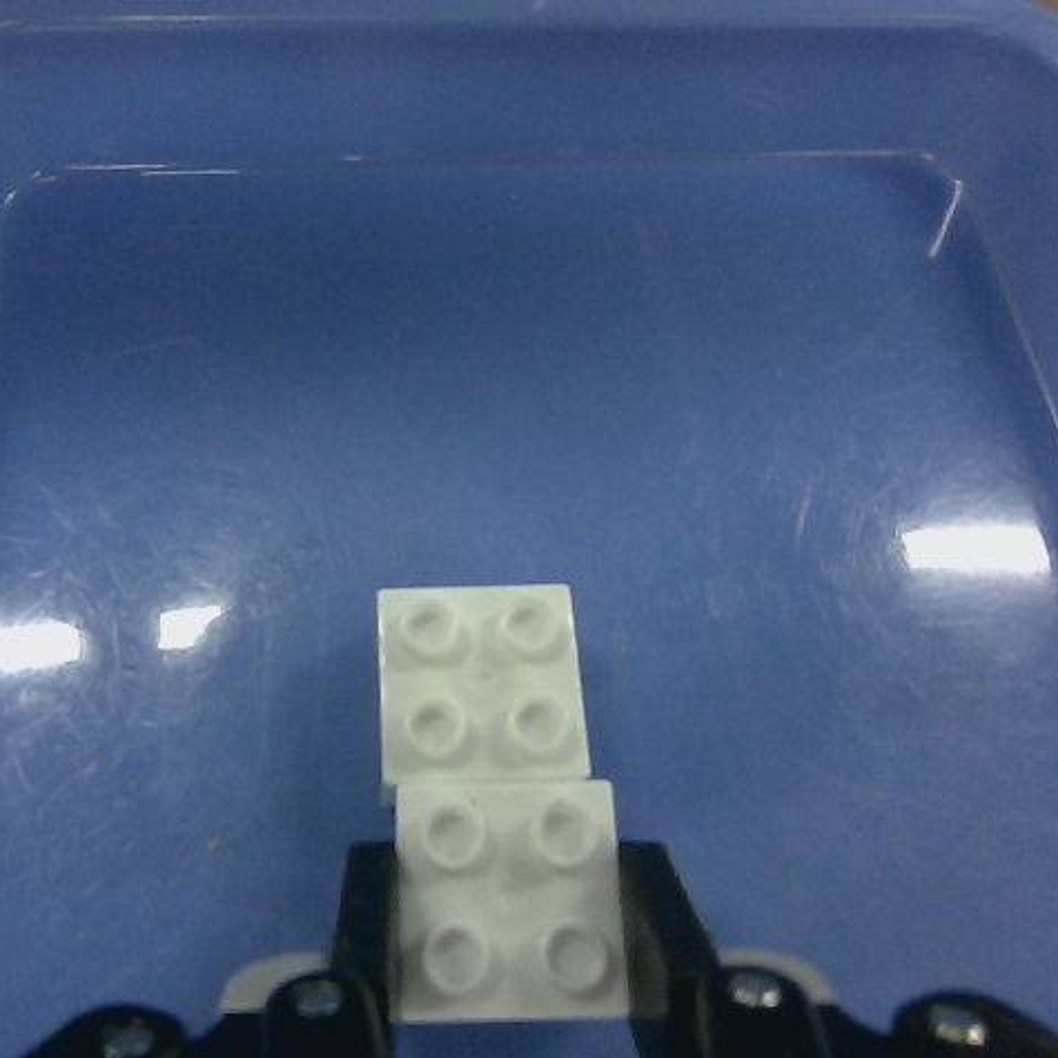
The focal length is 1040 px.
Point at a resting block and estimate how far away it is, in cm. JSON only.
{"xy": [482, 684], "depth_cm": 16.3}
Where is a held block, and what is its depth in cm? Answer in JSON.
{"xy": [511, 900], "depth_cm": 14.7}
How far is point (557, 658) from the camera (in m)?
0.165
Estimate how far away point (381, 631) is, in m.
0.166
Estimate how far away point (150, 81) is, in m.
0.215
